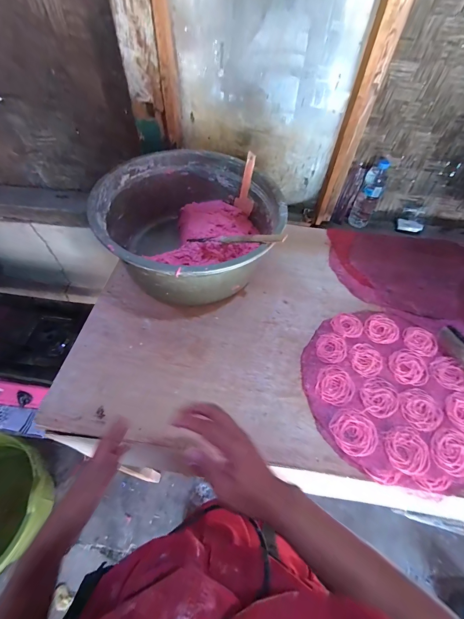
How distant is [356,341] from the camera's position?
63.8 cm

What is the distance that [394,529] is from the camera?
3.958 feet

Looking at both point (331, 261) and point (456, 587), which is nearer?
point (331, 261)

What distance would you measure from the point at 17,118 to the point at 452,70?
4.096 feet

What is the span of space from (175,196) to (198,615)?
0.821 m

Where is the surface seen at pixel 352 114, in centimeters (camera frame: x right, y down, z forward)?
(29.2, -47.4, 69.9)

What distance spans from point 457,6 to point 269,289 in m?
0.716

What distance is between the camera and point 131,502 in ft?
4.059

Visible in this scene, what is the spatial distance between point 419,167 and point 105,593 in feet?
3.946

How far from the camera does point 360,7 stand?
598 millimetres

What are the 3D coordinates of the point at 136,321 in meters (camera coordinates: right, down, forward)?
(-0.213, 0.027, 0.643)

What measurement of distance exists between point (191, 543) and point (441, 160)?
3.712 ft

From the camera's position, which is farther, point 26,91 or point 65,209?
point 65,209

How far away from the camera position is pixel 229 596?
292 mm

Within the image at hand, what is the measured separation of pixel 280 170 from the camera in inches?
36.06

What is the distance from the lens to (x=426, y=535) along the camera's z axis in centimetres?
118.8

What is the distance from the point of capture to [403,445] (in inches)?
20.31

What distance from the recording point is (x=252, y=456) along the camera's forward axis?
0.335 meters

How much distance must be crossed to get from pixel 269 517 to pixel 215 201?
0.753m

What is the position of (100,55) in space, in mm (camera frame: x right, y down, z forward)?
(-349, -674, 765)

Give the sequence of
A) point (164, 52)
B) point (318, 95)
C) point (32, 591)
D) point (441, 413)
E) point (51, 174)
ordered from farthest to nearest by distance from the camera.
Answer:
point (51, 174) → point (318, 95) → point (164, 52) → point (441, 413) → point (32, 591)

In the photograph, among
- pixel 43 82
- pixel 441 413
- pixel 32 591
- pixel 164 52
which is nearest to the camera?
pixel 32 591

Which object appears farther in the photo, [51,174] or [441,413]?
[51,174]
